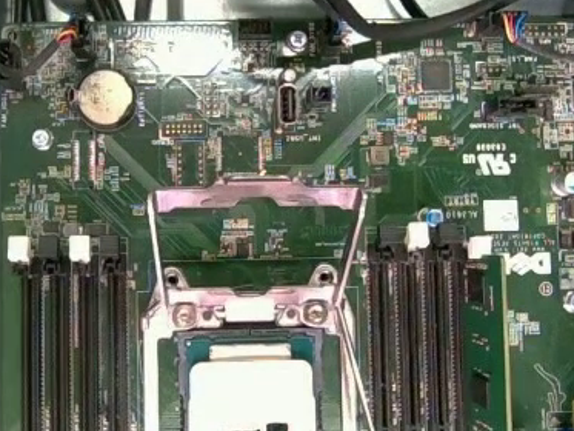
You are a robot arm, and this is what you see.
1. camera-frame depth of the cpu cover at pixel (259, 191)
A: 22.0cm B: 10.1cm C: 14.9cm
A
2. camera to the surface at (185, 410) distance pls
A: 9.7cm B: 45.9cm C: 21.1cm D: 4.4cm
C
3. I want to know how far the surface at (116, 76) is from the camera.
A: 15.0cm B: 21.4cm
B
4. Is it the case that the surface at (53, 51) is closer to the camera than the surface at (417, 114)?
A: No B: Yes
B
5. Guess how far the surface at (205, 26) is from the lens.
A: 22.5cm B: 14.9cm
A
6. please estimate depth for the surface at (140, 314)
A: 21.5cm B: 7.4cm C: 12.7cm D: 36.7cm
A
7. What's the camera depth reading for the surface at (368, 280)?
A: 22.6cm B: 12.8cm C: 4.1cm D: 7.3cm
A
